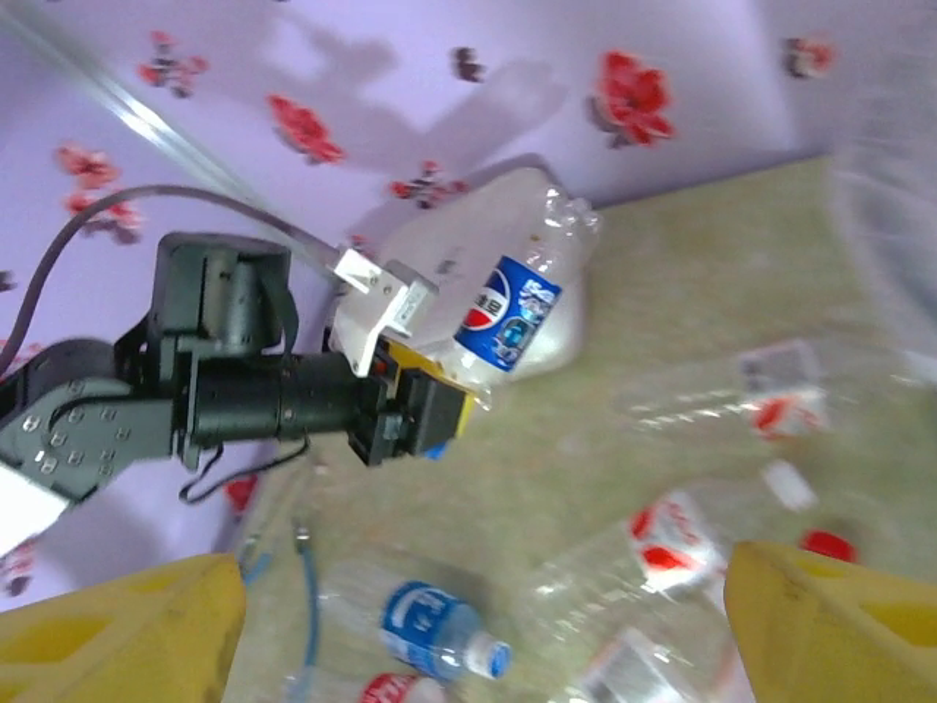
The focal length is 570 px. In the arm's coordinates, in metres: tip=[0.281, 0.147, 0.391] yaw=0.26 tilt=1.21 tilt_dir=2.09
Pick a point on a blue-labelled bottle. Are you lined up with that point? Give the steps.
Blue-labelled bottle: pixel (428, 629)
Going straight down, the gripper lands: below the image
Error right in the image ≈ -0.270 m
Error up in the image ≈ 0.096 m
Image right, in the arm's axes = (cos(yaw), sin(yaw)) = (cos(0.26), sin(0.26)) = (0.966, 0.257)
Image up, in the arm's axes = (-sin(yaw), cos(yaw)) = (-0.257, 0.966)
Move = error right × image right + error up × image up = -0.270 × (0.966, 0.257) + 0.096 × (-0.257, 0.966) = (-0.285, 0.023) m
Goal = tip + move = (0.281, 0.147) + (-0.285, 0.023) = (-0.004, 0.170) m
Distance to move = √((-0.285)² + 0.023²) = 0.286 m
Lined up (within 0.02 m)? 0.286 ≥ 0.02, so no
